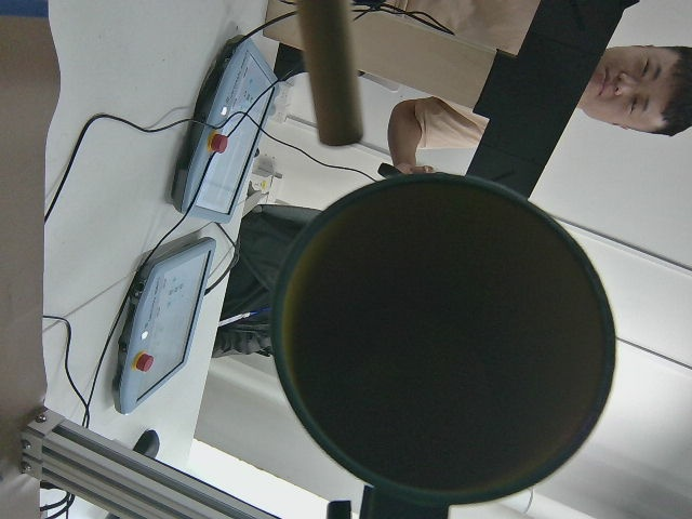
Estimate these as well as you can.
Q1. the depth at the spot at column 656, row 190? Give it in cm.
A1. Looks like 198.6 cm.

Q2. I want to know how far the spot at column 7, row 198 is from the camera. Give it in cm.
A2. The depth is 35.4 cm.

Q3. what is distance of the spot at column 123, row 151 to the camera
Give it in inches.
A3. The depth is 25.3 in.

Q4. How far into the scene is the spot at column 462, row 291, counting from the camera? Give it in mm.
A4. The depth is 151 mm.

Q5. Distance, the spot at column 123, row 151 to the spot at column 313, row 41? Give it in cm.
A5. Around 63.3 cm.

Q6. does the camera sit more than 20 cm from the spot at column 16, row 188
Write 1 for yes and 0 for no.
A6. 1

